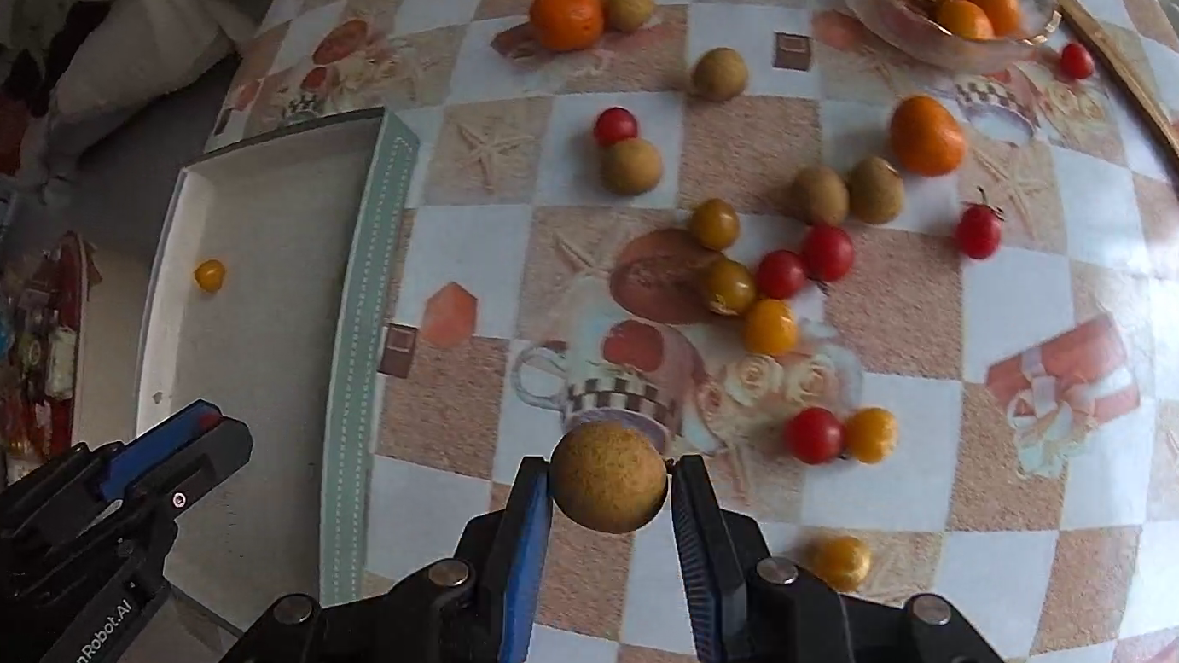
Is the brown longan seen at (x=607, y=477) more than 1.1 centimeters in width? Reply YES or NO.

YES

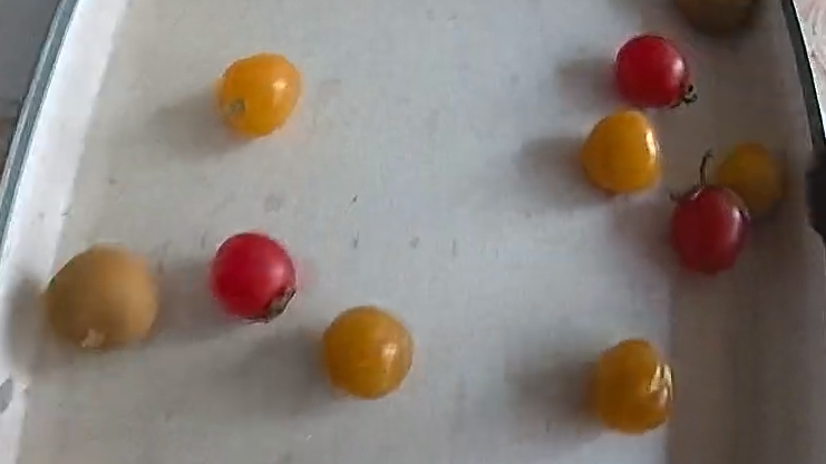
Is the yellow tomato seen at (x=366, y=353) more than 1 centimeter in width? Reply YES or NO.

YES

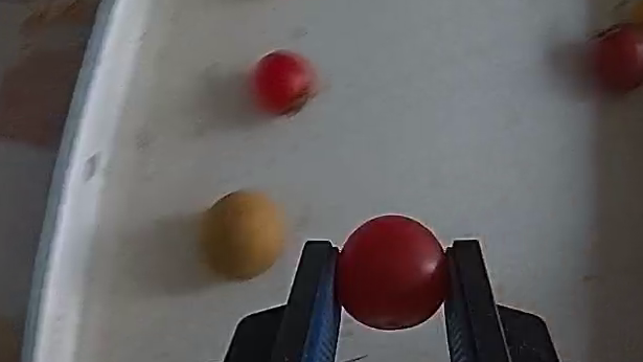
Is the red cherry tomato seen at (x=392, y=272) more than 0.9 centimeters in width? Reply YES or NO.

YES

